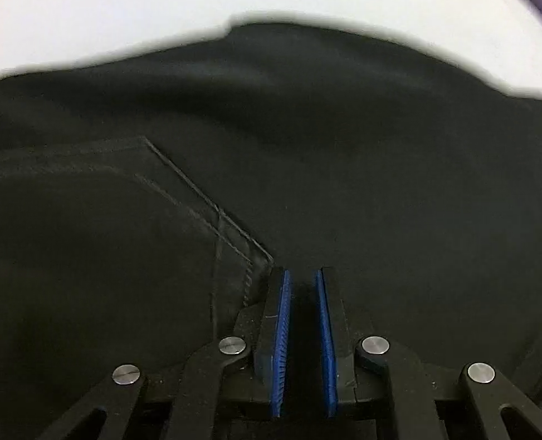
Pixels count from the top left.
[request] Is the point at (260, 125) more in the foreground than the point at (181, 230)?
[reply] no
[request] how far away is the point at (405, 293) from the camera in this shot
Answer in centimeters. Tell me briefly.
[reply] That's 13.8 cm.
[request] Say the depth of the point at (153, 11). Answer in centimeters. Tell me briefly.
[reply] About 23.4 cm from the camera.
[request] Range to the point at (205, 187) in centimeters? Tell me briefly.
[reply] Somewhere near 13.9 cm.
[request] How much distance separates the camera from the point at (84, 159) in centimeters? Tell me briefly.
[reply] Around 12.8 cm.
